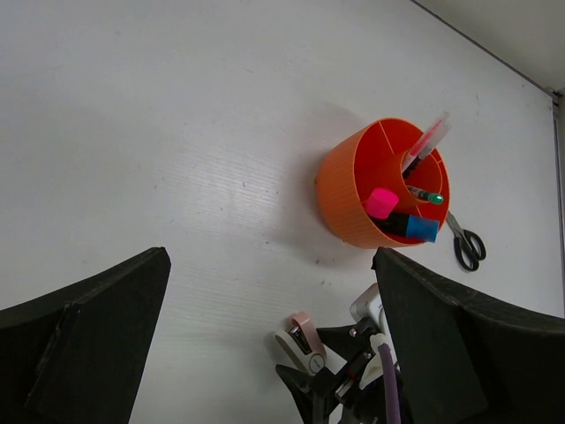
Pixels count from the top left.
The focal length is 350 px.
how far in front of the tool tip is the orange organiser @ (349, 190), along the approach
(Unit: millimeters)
approx. 167 millimeters
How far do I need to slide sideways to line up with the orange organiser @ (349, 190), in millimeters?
right by 73 millimeters
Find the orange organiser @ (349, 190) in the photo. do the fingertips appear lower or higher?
lower
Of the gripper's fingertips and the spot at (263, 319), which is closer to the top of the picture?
the gripper's fingertips
